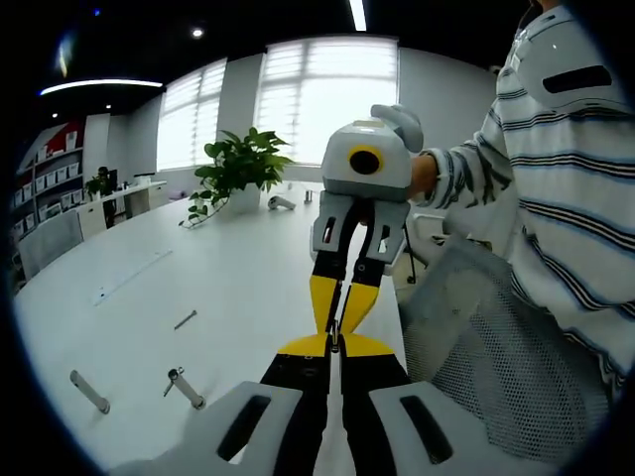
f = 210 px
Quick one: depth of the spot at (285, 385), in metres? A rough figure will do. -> Depth: 0.06 metres.
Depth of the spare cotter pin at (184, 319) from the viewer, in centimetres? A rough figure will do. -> I'd say 25 centimetres.
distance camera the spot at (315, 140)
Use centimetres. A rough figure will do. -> The camera is 227 centimetres from the spot at (315, 140).
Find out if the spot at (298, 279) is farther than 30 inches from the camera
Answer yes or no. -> no
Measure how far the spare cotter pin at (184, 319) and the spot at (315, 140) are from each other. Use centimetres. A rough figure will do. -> Approximately 242 centimetres.
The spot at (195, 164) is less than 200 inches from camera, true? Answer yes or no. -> yes
